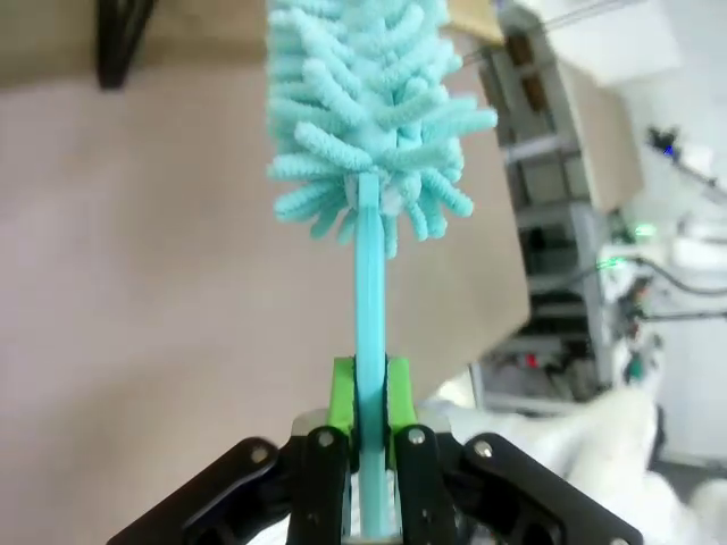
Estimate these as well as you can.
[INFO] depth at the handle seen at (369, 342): 133mm.
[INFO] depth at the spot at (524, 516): 87mm.
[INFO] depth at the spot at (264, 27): 397mm.
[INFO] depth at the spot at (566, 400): 2540mm.
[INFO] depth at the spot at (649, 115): 2241mm.
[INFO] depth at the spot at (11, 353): 237mm.
